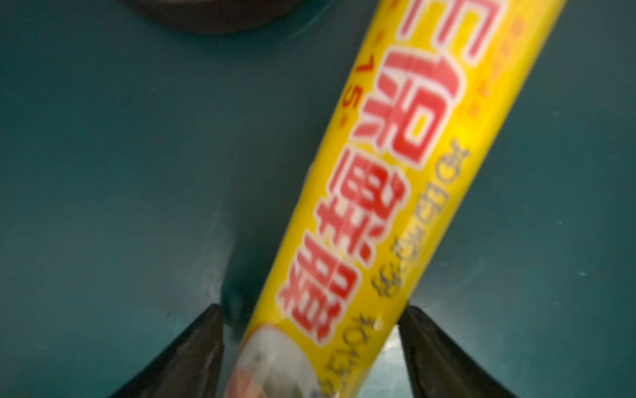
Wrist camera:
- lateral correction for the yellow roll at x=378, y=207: Right.
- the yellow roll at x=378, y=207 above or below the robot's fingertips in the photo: Above.
